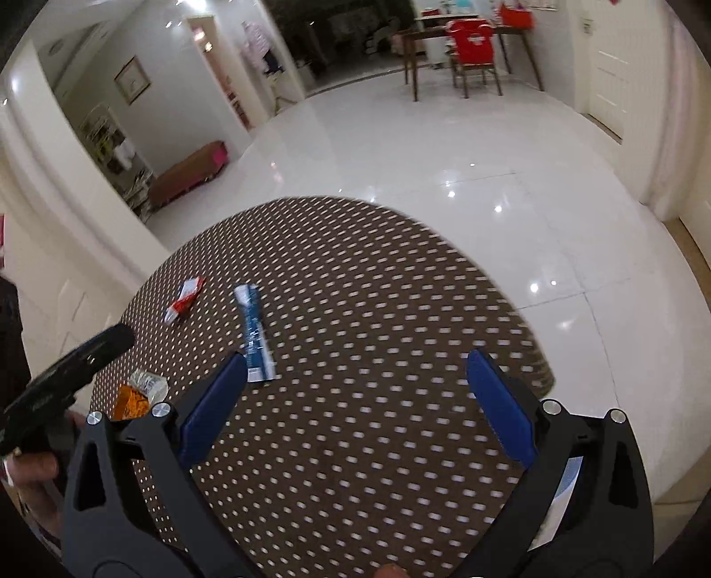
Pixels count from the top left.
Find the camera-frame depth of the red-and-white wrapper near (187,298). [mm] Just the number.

285

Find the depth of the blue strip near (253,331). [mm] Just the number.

222

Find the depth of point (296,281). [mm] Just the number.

249

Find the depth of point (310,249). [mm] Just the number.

269

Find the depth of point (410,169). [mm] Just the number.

1615

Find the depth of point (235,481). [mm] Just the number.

150

